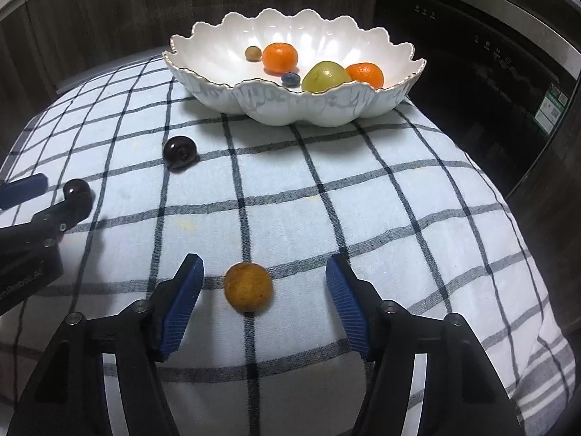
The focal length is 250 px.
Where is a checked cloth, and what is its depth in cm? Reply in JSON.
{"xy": [341, 216], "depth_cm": 16.2}
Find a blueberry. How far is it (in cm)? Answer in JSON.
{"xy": [290, 78], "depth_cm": 25.2}
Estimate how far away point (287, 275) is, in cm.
13.7
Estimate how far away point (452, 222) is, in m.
0.149
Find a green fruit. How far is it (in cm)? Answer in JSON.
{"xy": [324, 77], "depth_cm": 19.6}
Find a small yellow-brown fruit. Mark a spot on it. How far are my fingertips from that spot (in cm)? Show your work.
Where the fingertips would meet: at (266, 259), depth ≈ 12.9 cm
Small yellow-brown fruit: at (248, 287), depth ≈ 11.2 cm
Forward = object depth - fingertip depth = 11.2 - 12.9 = -1.7 cm
Right of the fingertips ≈ -0.9 cm
Down from the fingertips ≈ 1.0 cm
Total distance = √(forward² + right² + down²) = √((-1.7)² + (-0.9)² + 1.0²) = 2.2 cm
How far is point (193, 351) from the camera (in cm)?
10.8
